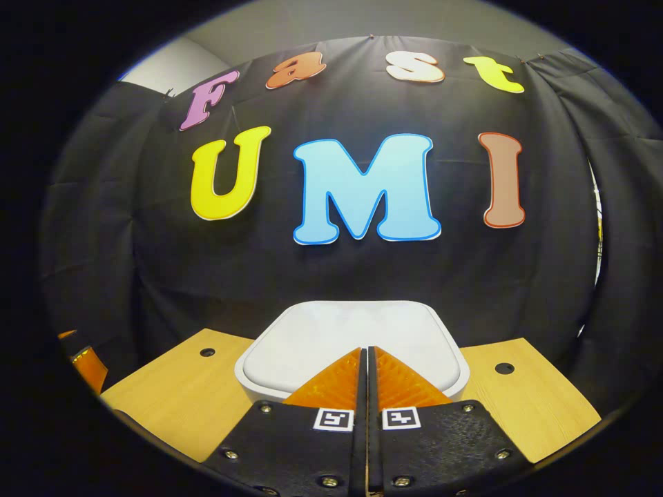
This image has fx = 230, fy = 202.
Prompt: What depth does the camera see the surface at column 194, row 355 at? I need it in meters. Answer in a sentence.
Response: From where the picture was taken, the surface at column 194, row 355 is about 0.538 meters away.

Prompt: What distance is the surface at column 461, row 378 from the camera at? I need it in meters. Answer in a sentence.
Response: The depth of the surface at column 461, row 378 is 0.111 meters.

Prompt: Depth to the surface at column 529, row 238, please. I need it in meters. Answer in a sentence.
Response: Along the camera's viewing axis, the surface at column 529, row 238 is 0.429 meters out.

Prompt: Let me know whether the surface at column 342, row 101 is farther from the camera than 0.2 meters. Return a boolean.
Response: true

